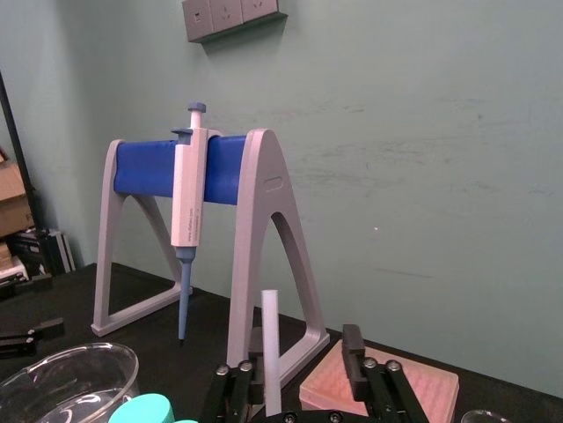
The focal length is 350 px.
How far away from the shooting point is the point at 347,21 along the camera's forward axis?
62.2 cm

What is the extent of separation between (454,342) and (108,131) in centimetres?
117.0

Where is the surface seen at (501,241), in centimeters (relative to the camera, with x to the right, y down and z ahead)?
(36.1, 4.0, 57.2)

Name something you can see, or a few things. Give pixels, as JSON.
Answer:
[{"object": "rod", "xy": [271, 352]}]

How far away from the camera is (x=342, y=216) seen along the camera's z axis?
729 mm

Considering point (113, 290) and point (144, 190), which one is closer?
point (144, 190)

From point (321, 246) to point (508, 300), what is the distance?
1.195ft

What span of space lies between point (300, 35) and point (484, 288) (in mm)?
585

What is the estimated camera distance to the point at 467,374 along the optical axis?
14.51 inches

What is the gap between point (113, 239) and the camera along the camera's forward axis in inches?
19.45

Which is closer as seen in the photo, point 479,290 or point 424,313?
point 479,290

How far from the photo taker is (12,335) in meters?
0.315

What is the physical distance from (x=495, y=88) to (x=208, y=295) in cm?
56.5

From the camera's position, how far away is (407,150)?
2.035 ft

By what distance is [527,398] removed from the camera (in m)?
0.331

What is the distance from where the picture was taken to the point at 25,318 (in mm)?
568

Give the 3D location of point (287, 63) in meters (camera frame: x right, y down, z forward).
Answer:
(0.004, -0.317, 0.710)

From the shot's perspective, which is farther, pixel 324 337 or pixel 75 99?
pixel 75 99
